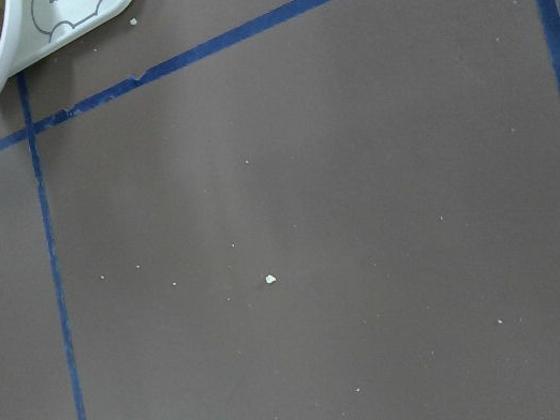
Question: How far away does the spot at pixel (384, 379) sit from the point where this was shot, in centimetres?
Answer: It's roughly 28.8 centimetres from the lens.

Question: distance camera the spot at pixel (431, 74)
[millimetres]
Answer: It's 266 millimetres away.

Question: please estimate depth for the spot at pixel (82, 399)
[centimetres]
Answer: Estimated at 41.8 centimetres.

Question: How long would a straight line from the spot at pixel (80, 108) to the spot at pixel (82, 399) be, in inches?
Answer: Roughly 9.4 inches in a straight line.

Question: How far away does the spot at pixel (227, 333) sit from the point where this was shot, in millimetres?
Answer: 343 millimetres from the camera.

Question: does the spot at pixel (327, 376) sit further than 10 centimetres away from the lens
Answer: yes

